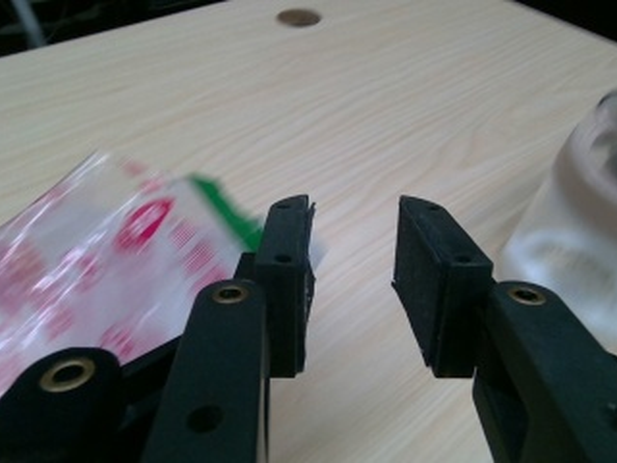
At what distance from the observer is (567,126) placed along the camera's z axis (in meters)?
0.34

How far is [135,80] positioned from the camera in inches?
14.63

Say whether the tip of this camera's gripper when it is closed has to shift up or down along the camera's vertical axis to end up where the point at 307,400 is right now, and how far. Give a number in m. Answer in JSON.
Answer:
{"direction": "down", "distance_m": 0.072}

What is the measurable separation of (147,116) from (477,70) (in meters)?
0.30

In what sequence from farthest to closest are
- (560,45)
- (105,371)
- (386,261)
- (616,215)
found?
(560,45), (386,261), (616,215), (105,371)

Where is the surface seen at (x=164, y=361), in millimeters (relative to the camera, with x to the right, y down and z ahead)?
(-24, 22, 71)

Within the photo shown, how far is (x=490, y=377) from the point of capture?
76 mm

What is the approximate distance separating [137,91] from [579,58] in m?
0.43

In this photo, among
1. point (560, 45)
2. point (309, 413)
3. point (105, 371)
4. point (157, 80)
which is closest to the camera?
point (105, 371)

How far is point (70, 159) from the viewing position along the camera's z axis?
302 millimetres

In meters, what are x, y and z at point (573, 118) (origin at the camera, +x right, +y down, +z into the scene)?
(0.227, -0.097, 0.347)

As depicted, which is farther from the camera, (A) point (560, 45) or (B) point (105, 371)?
(A) point (560, 45)

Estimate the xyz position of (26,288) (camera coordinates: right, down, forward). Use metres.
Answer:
(-0.110, 0.022, 0.166)

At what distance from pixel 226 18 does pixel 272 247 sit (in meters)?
0.45

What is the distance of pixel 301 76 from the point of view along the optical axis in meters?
0.38

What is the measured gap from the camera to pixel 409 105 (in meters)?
0.35

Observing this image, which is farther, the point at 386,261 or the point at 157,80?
the point at 157,80

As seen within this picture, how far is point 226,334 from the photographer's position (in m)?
0.07

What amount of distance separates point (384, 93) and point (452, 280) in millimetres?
318

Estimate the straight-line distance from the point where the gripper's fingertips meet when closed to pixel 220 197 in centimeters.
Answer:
8.3

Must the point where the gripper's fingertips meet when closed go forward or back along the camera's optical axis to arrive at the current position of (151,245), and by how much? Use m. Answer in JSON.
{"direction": "forward", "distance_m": 0.059}

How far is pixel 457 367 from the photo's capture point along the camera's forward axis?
85 millimetres

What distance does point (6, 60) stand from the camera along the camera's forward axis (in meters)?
0.39

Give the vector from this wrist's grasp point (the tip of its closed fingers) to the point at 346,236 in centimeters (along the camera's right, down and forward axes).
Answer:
(0.9, -0.3, 14.7)

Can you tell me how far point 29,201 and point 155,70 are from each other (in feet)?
0.57

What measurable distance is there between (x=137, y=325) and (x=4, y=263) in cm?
5.9

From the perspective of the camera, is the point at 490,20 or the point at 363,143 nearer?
the point at 363,143
